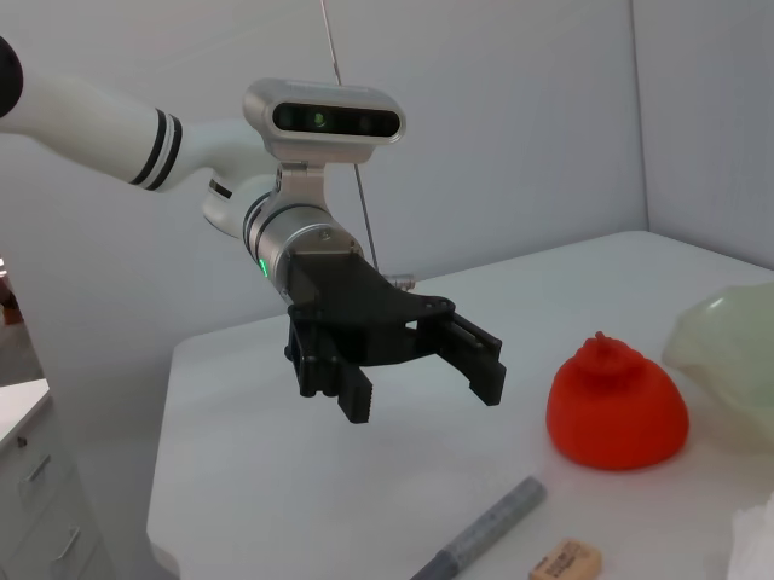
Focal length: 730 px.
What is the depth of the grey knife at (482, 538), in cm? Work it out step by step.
Physical span ≈ 1.6 cm
Opposite edges: (471, 525), (490, 548)
Apparent span = sqrt((490 - 471)^2 + (548 - 525)^2) = 30 px
Distance from the camera = focal length * physical span / apparent span = 730 * 1.6 / 30 = 38.9 cm
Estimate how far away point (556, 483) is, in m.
0.45
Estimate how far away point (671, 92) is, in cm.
84.2
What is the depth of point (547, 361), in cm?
62.2
